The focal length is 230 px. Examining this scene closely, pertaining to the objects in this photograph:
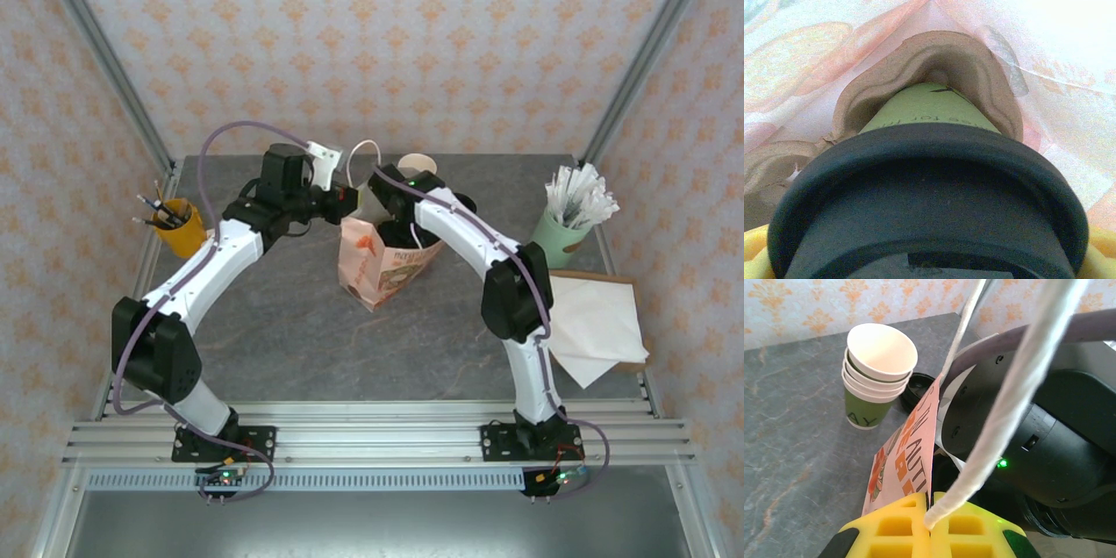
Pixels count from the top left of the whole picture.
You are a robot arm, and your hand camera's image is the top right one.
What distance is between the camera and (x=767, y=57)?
13.6 cm

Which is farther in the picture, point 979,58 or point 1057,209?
point 979,58

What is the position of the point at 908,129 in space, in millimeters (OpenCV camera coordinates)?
(-6, -2, 57)

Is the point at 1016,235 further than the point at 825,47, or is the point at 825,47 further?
the point at 825,47

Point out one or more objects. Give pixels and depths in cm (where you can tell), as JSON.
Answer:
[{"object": "green cup", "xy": [918, 107]}, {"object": "brown pulp carrier", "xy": [936, 55], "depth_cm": 13.1}, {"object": "black lid", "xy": [930, 191], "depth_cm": 5.0}]

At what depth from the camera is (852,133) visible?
14.5 centimetres

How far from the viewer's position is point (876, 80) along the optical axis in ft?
0.439

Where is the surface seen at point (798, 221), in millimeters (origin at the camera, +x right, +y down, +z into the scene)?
(-38, 24, 63)

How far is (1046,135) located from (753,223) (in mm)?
232

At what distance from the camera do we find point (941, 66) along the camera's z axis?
0.449 feet

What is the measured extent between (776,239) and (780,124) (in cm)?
11.1

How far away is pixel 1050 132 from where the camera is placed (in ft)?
0.622

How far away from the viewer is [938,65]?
0.447ft

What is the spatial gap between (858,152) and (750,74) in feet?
0.427

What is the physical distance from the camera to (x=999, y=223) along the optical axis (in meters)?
0.049

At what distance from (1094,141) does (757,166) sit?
0.846 feet

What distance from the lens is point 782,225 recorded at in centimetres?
6.1

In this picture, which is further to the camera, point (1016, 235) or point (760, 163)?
point (760, 163)
